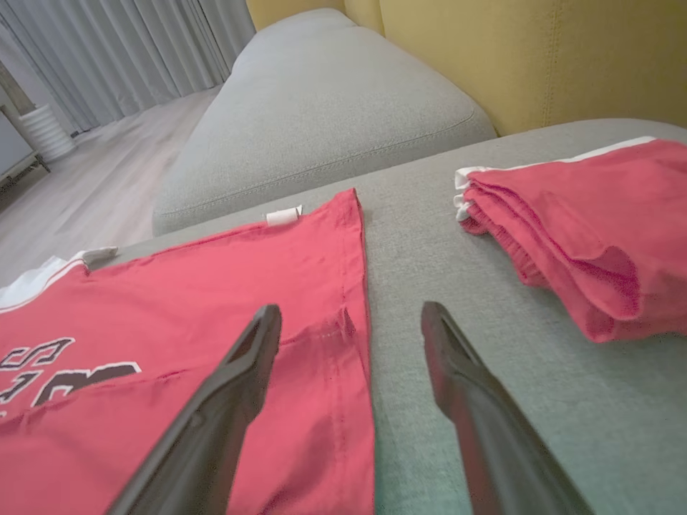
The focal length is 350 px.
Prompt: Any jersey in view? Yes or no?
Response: yes

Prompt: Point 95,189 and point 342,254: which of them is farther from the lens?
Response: point 95,189

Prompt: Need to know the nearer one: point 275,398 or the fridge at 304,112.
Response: no fridge in view

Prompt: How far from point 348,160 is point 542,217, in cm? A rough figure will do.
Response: 37 cm

